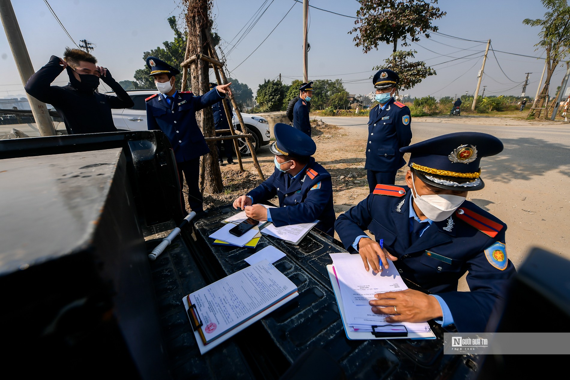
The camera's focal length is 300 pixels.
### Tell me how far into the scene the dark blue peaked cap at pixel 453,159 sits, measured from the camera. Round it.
Around 91 cm.

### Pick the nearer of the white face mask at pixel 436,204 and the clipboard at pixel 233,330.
The clipboard.

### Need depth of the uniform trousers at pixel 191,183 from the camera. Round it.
Around 224 cm.

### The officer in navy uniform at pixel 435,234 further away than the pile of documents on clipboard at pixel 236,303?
Yes.

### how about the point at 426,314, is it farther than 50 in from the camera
No.

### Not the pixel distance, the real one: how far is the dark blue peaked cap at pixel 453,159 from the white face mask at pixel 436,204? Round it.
Around 15 cm.

